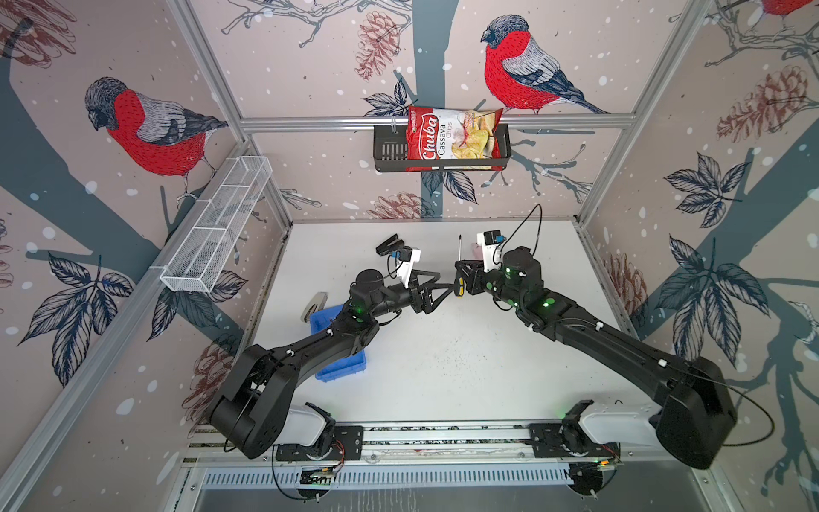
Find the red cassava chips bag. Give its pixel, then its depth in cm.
(433, 134), 89.3 cm
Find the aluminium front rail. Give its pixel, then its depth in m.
(513, 443), 0.759 m
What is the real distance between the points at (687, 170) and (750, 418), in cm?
56.3
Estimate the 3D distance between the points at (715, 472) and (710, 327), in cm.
33.5
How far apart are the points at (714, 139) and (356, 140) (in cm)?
92.7
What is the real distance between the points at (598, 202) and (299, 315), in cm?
113.4
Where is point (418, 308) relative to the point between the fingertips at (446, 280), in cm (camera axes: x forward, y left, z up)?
-6.3, 6.7, -5.4
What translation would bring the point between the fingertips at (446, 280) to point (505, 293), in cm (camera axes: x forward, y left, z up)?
-10.1, -11.6, -1.6
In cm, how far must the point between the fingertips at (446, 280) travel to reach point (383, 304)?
16.5
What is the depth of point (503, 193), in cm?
119.3
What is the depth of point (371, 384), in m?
0.862
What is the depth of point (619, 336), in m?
0.502
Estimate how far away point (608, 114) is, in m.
0.950
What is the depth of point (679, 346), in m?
0.819
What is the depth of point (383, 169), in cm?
93.4
